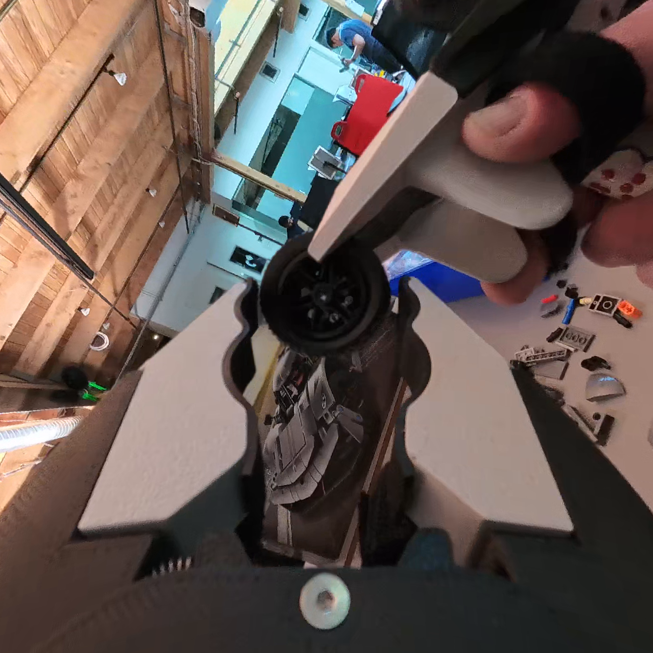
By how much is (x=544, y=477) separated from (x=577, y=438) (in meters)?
0.013

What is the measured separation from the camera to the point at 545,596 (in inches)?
2.09

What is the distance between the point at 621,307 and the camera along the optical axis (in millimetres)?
305

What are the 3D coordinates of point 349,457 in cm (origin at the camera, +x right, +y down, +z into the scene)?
(3.5, 20.0, 61.0)

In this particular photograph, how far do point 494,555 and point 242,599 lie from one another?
0.120 feet

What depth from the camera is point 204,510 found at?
2.59 inches

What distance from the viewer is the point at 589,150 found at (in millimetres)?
115

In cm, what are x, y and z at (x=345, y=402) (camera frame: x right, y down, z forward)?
(2.9, 11.8, 61.8)

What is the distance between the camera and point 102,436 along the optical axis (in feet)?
0.249

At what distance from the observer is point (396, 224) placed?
16.0cm

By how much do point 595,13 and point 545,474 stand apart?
16.0 cm

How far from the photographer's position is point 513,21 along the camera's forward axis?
4.61 inches

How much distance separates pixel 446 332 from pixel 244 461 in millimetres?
60

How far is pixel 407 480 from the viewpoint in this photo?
70mm

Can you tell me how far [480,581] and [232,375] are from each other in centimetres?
6.2

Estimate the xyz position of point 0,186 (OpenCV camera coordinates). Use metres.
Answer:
(-2.314, -0.993, 2.851)

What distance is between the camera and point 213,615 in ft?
0.158
